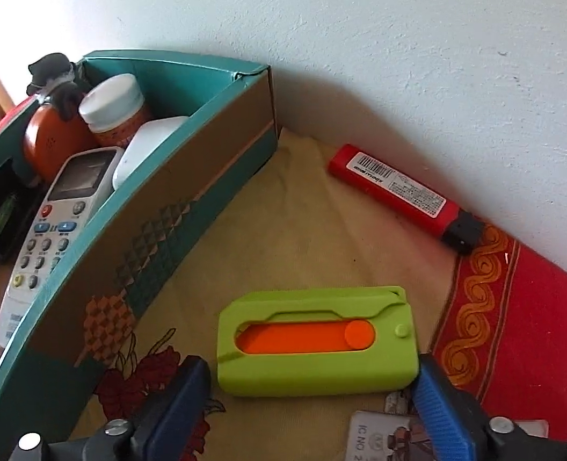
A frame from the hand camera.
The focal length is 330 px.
**Question:** Tell me which of the spot at pixel [290, 35] and the spot at pixel [387, 57] is more distant from the lens.
**Answer:** the spot at pixel [290, 35]

**Question:** Depth of the spot at pixel [201, 77] from the viewer, in m?
**Answer:** 0.155 m

**Question:** In this picture, how far from the camera is the spot at pixel [269, 250], in m?
**Answer:** 0.147 m

**Question:** Report the depth value at the spot at pixel [324, 451]. Use m.
**Answer:** 0.098 m

**Question:** Distance, the spot at pixel [389, 96] to the spot at pixel [387, 57], in m?
**Answer:** 0.019 m

